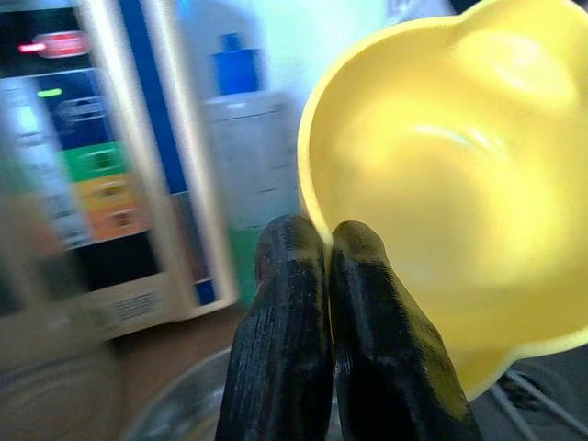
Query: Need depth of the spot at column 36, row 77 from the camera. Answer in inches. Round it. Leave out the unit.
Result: 8
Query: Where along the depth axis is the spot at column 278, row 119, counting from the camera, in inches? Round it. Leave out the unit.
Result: 10
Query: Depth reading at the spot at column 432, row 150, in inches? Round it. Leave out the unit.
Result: 6
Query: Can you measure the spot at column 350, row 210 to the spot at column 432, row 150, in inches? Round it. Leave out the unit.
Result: 2
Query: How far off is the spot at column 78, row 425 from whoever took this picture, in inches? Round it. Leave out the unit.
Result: 8
